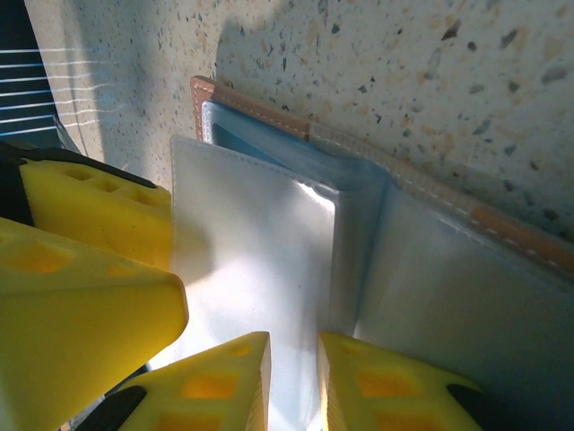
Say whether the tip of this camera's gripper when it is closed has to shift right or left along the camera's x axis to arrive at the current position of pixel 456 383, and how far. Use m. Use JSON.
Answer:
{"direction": "right", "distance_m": 0.029}

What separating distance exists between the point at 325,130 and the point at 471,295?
4.8cm

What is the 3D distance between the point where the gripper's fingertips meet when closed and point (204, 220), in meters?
0.04

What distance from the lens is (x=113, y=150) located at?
0.28 metres

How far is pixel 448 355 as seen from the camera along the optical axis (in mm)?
69

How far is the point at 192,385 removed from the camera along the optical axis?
0.07 m

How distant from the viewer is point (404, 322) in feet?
0.24

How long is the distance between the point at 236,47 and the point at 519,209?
87 millimetres

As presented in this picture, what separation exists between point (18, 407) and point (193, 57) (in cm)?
11.4

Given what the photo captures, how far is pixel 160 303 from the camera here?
7.4 cm

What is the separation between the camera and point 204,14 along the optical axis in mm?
113

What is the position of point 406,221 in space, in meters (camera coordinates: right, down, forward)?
(0.023, 0.000, 0.068)

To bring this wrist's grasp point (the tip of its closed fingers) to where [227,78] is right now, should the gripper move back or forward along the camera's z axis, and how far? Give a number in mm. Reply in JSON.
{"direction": "forward", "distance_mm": 20}

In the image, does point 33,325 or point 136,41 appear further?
point 136,41

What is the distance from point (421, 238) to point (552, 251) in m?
0.02

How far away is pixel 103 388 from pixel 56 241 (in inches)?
1.30

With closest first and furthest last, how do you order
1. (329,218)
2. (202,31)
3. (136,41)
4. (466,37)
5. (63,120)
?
1. (466,37)
2. (329,218)
3. (202,31)
4. (136,41)
5. (63,120)

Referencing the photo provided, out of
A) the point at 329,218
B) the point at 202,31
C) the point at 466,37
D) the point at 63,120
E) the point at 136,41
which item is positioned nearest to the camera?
the point at 466,37

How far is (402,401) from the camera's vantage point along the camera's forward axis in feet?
0.19

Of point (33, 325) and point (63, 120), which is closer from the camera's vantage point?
point (33, 325)

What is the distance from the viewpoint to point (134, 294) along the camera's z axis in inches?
2.75

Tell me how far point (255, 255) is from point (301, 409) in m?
0.05

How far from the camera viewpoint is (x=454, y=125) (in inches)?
2.39

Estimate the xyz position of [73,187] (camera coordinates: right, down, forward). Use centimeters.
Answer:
(-6.6, -1.0, 10.6)

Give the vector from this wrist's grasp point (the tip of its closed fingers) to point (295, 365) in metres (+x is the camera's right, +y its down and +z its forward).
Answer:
(0.001, 0.009, 0.012)

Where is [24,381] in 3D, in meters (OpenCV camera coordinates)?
(-0.046, 0.028, 0.061)

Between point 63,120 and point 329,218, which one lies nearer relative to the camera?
point 329,218
